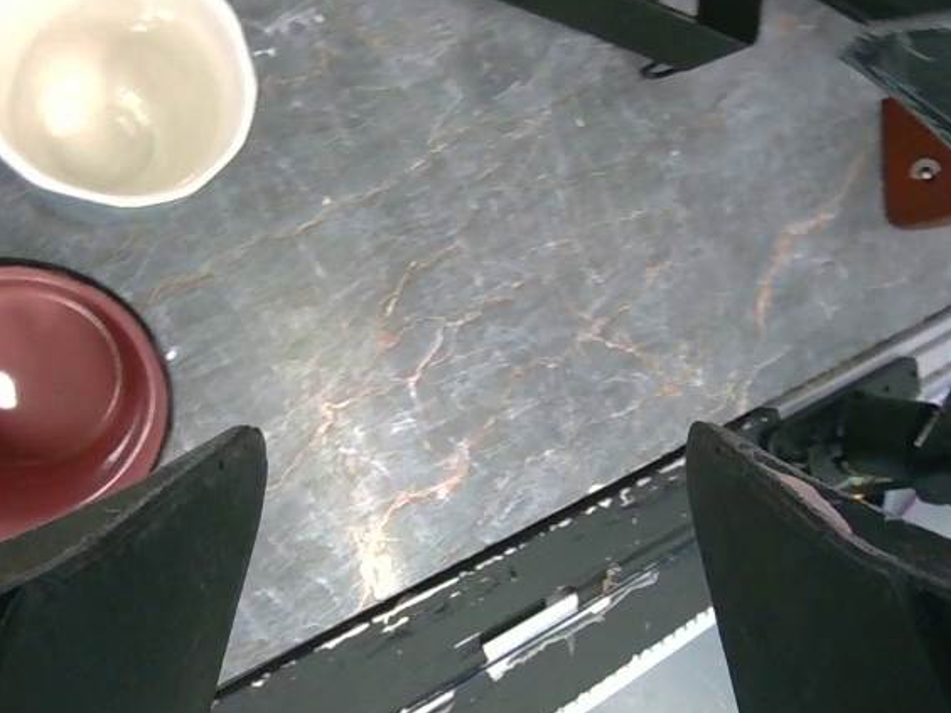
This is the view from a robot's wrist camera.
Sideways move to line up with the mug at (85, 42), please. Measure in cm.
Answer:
left by 15.0 cm
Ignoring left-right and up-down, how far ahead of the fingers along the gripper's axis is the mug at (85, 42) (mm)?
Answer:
188 mm
